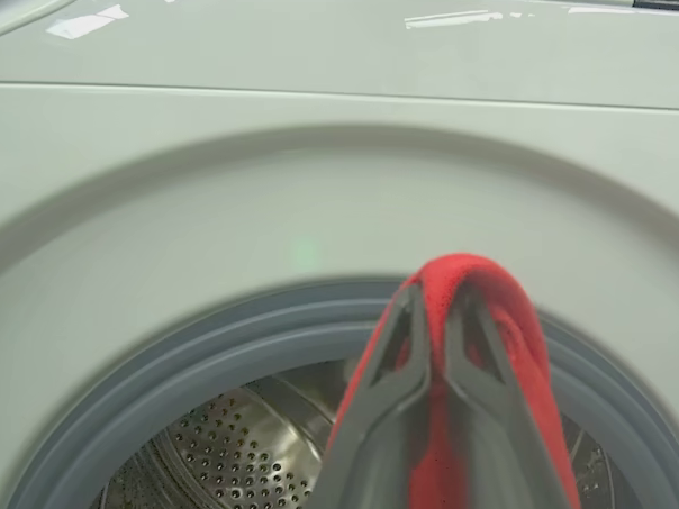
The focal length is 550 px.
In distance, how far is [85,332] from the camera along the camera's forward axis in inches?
9.65

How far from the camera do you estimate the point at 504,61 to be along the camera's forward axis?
205 mm

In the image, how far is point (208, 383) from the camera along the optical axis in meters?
0.242

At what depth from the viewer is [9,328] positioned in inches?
9.69

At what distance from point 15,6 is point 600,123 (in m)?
0.217

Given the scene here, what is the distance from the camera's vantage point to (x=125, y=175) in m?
0.222

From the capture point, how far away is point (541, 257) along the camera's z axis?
0.226 metres

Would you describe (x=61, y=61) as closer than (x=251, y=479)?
Yes

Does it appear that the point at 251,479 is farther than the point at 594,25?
Yes

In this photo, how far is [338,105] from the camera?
21.1 centimetres

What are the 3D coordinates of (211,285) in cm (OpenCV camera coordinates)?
(-5.0, 1.3, 23.9)

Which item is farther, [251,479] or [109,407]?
[251,479]

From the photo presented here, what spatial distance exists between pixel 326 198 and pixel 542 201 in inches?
3.48

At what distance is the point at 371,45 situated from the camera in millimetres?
208

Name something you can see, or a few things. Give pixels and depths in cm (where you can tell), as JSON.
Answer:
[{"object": "red garment", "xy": [459, 271]}, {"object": "washing machine", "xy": [69, 212], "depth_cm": 23.0}]

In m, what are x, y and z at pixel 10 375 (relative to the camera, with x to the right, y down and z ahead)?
(-0.131, 0.050, 0.250)

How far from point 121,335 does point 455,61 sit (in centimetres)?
17.2

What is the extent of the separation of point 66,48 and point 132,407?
14.0 cm
